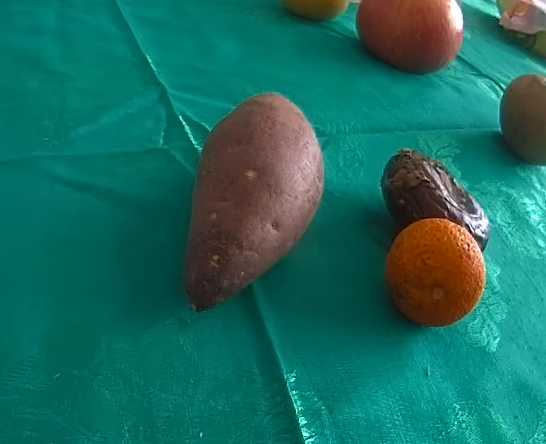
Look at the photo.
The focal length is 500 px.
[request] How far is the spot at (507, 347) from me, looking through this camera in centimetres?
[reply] 15.3 cm
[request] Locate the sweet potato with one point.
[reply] (254, 196)
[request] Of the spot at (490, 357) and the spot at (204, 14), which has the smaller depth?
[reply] the spot at (490, 357)
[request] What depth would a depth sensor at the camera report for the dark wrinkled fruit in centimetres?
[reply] 16.2 cm
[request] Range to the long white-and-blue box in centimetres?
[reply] I don't see a long white-and-blue box.
